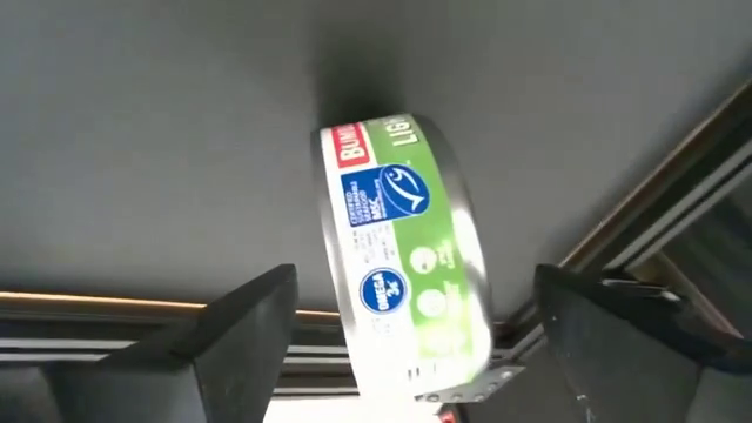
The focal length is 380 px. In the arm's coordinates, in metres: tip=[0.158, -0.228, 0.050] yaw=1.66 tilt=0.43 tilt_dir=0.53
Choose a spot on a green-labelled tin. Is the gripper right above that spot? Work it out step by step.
Green-labelled tin: pixel (405, 254)
Spot straight below the gripper: (413, 278)
Offset right in the image ≈ -0.003 m
Offset up in the image ≈ 0.012 m
Image right, in the arm's axes = (cos(yaw), sin(yaw)) = (cos(1.66), sin(1.66)) = (-0.089, 0.996)
Image up, in the arm's axes = (-sin(yaw), cos(yaw)) = (-0.996, -0.089)
Move = offset right * image right + offset up * image up = -0.003 * (-0.089, 0.996) + 0.012 * (-0.996, -0.089) = (-0.012, -0.004) m
Target = tip + move = (0.158, -0.228) + (-0.012, -0.004) = (0.146, -0.232) m
Length of the move = sqrt((-0.012)^2 + (-0.004)^2) = 0.013 m
Lined up (within 0.02 m)? 0.013 < 0.02, so yes
